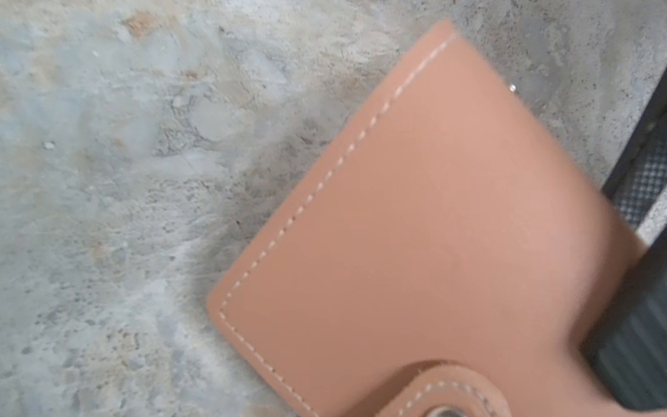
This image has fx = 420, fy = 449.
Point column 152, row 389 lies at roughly 9 centimetres from the camera.
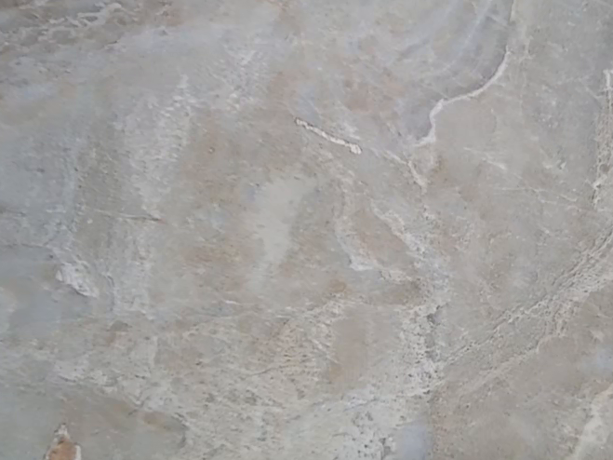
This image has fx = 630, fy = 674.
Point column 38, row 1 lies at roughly 31 centimetres from the camera.
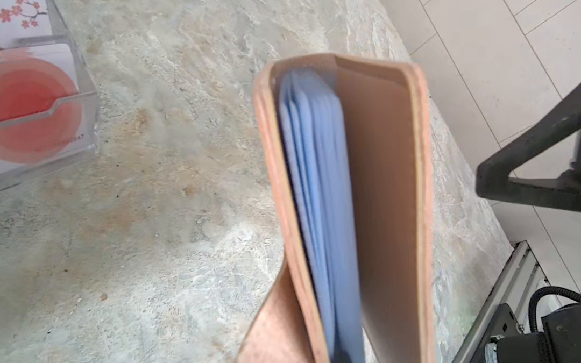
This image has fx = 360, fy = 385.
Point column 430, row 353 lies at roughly 7 centimetres from the camera.
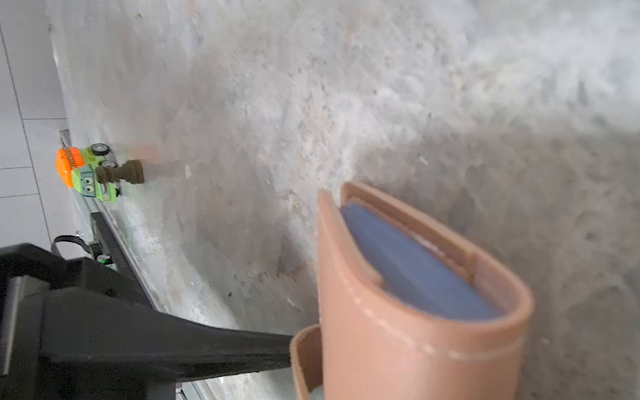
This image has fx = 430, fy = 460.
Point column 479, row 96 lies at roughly 8 centimetres from the camera.
